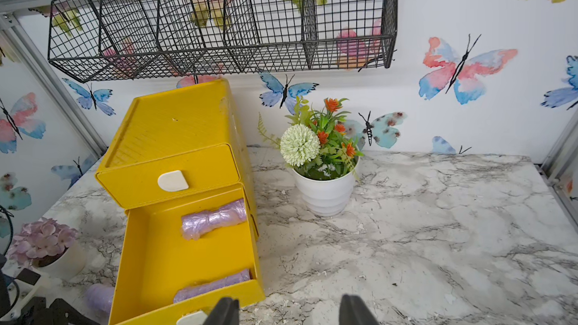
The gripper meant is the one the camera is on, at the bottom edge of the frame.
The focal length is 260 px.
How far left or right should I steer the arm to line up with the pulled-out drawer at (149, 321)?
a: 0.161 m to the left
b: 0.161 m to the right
a
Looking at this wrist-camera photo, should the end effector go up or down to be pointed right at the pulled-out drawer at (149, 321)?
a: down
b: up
a
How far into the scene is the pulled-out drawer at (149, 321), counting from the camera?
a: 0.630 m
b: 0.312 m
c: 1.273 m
b
